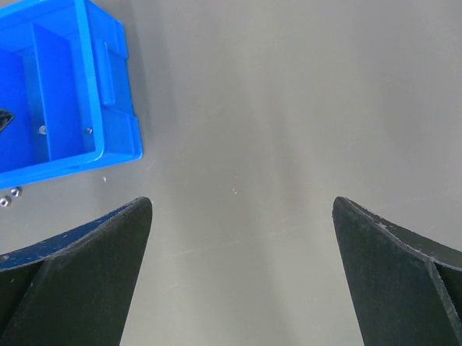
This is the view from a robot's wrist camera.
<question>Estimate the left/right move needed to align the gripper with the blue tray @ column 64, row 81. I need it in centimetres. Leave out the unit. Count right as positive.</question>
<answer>-23.8</answer>
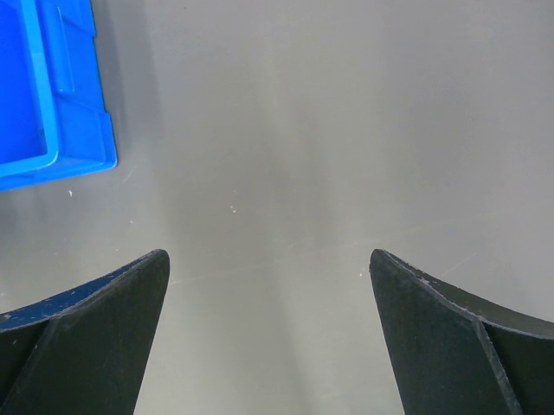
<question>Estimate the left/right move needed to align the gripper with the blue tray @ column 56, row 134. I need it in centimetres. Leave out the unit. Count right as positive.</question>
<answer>-17.0</answer>
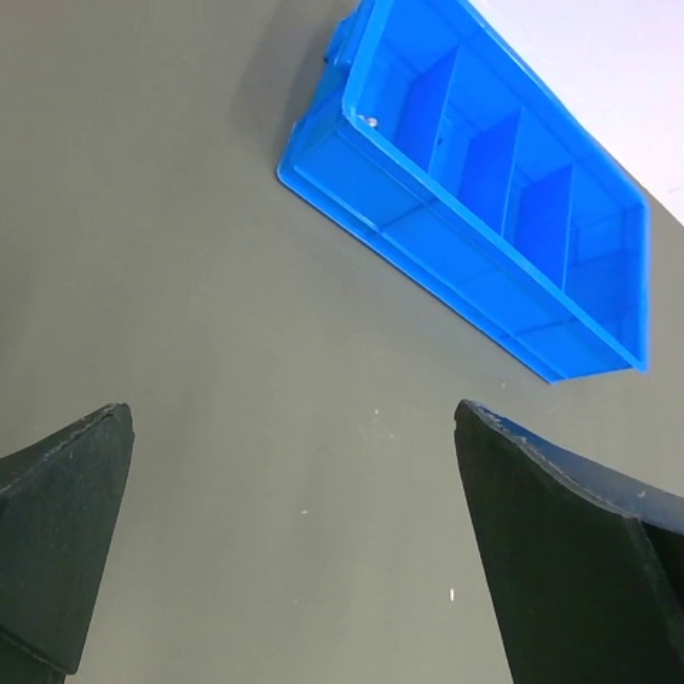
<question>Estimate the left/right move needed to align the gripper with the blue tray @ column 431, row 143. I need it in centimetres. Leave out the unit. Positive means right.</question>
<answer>10.0</answer>
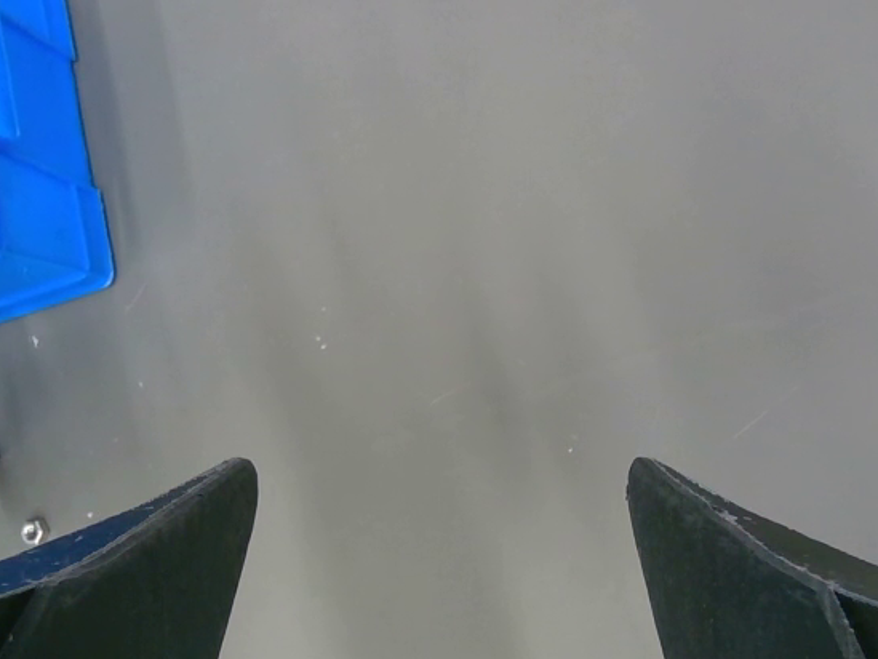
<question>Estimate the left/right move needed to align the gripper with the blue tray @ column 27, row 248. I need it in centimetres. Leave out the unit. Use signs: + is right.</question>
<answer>-19.7</answer>
